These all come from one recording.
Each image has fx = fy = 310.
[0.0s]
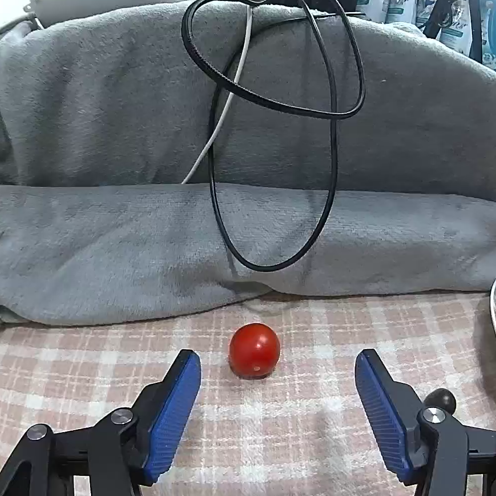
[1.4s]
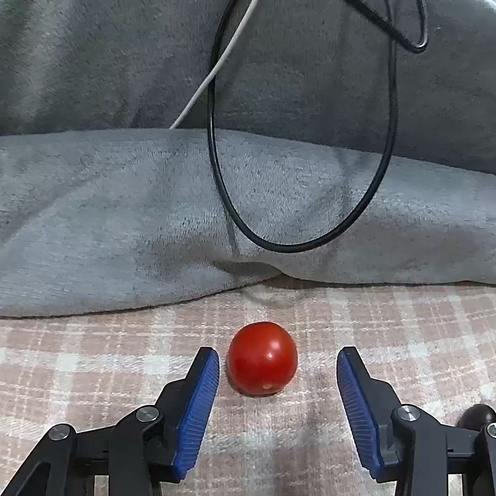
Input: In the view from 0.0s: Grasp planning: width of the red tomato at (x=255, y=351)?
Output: 3.1 cm
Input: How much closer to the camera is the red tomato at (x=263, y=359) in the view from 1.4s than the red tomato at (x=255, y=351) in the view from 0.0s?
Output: 5.1 cm
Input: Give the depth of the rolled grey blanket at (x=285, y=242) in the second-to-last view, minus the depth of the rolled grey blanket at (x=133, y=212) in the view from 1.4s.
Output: 7.0 cm
